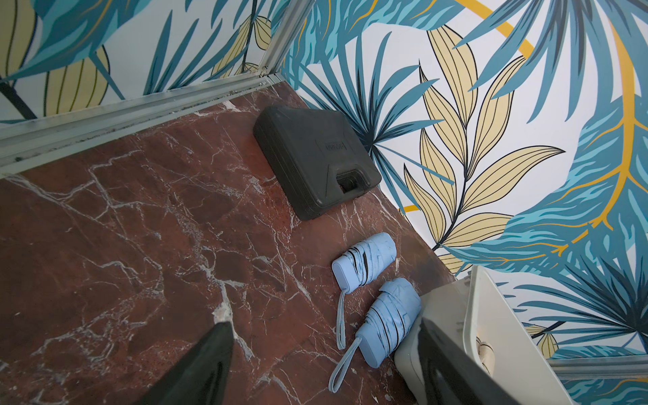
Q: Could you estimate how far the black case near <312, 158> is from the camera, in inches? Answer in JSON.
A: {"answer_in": 15}
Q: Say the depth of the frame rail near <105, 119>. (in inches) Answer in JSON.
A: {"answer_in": 11}
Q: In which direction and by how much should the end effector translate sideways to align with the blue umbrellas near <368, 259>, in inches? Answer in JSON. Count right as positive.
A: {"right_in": 3}
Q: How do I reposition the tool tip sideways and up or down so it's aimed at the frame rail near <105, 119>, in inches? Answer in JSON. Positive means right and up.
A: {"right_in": -11, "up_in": 2}
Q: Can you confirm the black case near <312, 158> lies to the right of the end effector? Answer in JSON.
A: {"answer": false}
